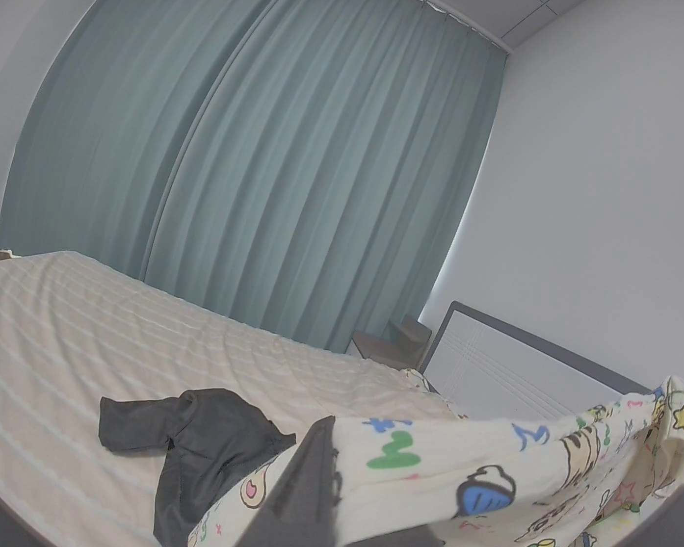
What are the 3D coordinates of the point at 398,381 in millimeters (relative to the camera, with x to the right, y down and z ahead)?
(263, 498, 1103)

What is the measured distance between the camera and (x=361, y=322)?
1599 mm

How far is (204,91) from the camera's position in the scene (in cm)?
118.0

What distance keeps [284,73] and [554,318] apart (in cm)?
177.2

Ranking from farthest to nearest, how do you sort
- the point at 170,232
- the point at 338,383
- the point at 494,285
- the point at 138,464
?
the point at 170,232, the point at 494,285, the point at 338,383, the point at 138,464

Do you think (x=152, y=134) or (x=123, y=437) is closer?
(x=123, y=437)

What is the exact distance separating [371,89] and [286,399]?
167.5 centimetres

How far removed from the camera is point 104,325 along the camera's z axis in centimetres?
57.7

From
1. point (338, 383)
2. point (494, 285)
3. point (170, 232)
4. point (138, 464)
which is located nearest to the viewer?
point (138, 464)

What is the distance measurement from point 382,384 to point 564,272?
2.543 ft

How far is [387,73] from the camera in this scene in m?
1.344

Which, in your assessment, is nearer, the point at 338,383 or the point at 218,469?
the point at 218,469

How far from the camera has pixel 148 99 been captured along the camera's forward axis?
1.122m

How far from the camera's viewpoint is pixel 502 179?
1251 mm

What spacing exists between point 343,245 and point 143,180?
4.078 feet

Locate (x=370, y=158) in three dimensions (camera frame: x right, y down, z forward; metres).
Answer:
(0.164, -0.671, 1.408)

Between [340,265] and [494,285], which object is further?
[340,265]

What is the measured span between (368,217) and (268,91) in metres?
0.943

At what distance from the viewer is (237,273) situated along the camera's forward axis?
4.416ft

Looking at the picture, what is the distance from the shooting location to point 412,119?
1392 millimetres

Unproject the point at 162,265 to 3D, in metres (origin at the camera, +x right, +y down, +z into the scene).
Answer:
(-1.033, -0.057, 1.270)

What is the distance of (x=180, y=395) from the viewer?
455 mm

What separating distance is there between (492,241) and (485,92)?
119.8cm
